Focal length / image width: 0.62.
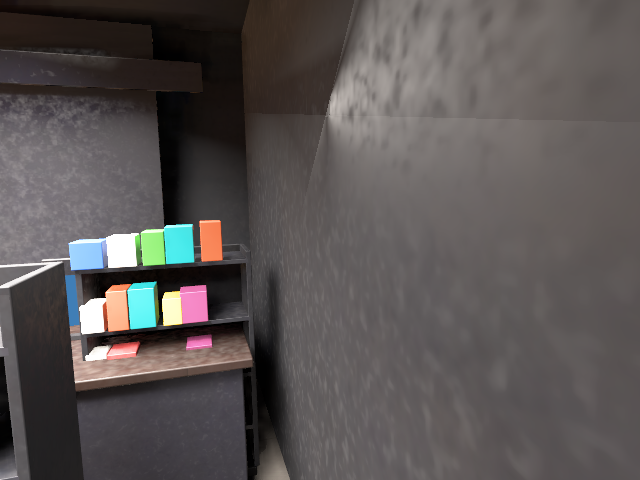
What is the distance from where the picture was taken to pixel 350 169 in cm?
116.7

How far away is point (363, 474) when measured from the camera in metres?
1.196

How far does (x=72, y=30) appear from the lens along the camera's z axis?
2.912 meters

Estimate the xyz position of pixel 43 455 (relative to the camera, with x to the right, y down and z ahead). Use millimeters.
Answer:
(-744, 580, 1091)

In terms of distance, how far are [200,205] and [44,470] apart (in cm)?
264.0

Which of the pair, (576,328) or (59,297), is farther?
(59,297)

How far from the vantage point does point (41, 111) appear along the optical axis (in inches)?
114.44

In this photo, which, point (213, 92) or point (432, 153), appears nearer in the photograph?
point (432, 153)

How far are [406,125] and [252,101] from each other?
2.445m

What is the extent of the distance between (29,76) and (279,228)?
6.918 ft

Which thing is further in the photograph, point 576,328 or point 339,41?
point 339,41

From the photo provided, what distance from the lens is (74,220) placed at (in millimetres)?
3033

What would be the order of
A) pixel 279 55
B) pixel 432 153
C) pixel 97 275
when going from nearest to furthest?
1. pixel 432 153
2. pixel 279 55
3. pixel 97 275

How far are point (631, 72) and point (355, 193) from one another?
765mm

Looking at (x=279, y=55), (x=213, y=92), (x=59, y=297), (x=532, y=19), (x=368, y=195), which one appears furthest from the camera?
(x=213, y=92)

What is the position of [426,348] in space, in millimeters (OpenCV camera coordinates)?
(214, 218, 814)

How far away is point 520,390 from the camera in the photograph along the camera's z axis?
1.883ft

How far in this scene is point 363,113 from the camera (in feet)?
3.465

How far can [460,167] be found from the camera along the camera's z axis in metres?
0.678

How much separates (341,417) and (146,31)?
306.6 cm

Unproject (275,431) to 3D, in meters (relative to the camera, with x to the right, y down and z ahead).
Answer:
(-0.309, 1.329, 2.814)

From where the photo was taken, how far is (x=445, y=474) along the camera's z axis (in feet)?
2.532

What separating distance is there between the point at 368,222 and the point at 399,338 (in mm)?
308
